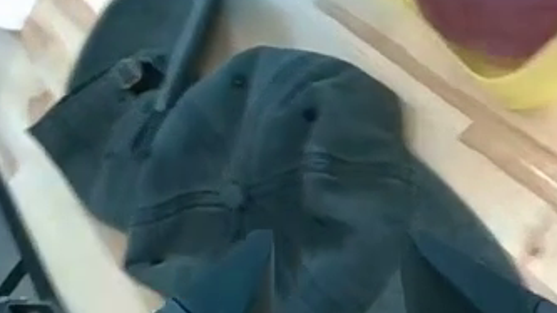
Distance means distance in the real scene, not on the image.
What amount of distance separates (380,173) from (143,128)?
166 millimetres

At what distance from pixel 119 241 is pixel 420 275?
1.274 feet

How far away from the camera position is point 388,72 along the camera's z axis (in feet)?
1.171

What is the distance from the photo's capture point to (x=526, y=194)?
0.949 feet

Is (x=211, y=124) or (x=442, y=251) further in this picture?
(x=211, y=124)

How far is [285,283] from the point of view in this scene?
293mm

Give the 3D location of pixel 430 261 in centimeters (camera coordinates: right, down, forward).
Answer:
(2.5, 1.7, 8.8)

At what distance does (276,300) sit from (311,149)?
0.084 meters

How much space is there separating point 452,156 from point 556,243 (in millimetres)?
74

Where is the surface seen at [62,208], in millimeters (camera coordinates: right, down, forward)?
(-195, 47, 498)

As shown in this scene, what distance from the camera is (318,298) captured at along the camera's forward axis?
0.926 feet

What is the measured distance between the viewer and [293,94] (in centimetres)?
32.1

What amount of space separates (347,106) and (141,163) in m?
0.136

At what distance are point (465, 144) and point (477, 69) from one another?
4.6cm

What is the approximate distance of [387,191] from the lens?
29.7cm

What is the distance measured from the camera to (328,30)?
394mm

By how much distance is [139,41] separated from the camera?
471mm

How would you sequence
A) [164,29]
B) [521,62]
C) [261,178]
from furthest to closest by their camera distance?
[164,29] → [261,178] → [521,62]

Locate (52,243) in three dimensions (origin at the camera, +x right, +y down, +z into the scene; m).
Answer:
(-0.201, 0.078, 0.491)

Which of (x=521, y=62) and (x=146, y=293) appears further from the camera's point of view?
(x=146, y=293)

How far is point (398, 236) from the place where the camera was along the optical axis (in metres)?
0.286

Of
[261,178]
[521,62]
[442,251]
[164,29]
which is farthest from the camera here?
[164,29]
